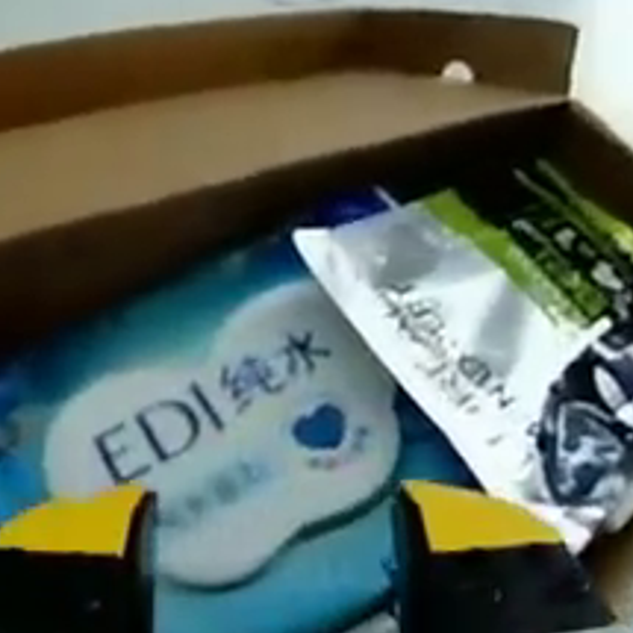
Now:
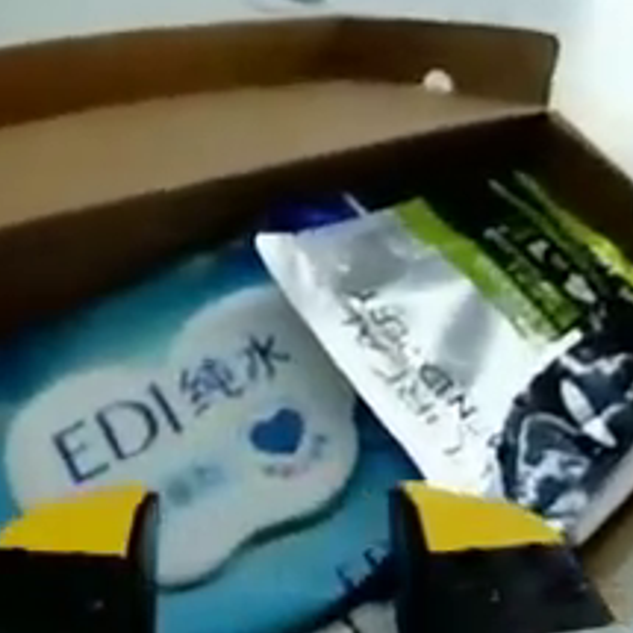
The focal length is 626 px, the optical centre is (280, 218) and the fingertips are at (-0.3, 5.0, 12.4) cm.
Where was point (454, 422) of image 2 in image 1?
[494, 412]
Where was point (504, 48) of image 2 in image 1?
[526, 39]
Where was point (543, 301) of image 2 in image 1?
[572, 290]
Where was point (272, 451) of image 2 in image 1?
[315, 446]
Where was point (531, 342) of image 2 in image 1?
[563, 331]
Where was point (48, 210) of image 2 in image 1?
[86, 211]
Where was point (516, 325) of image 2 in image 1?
[548, 313]
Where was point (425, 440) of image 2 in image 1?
[467, 430]
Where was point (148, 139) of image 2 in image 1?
[169, 137]
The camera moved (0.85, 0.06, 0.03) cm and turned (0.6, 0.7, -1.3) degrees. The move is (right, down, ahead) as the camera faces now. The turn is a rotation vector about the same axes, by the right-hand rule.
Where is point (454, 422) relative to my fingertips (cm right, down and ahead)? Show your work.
In image 1: (494, 412)
Lens distortion: too large to triangulate
Depth by eye ~ 15.7 cm
Right of the camera ~ 4.7 cm
Down from the camera ~ 5.5 cm
From the fingertips = (right, down, depth) - fingertips = (4.7, 5.5, 15.7) - (-0.3, 5.0, 12.4) = (5.0, 0.5, 3.3) cm
Would the fingertips close on that exact spot? no
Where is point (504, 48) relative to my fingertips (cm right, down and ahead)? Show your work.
In image 1: (526, 39)
Lens distortion: too large to triangulate
Depth by eye ~ 29.2 cm
Right of the camera ~ 11.3 cm
Down from the camera ~ -8.5 cm
From the fingertips = (right, down, depth) - fingertips = (11.3, -8.5, 29.2) - (-0.3, 5.0, 12.4) = (11.6, -13.5, 16.8) cm
Would the fingertips close on that exact spot? no
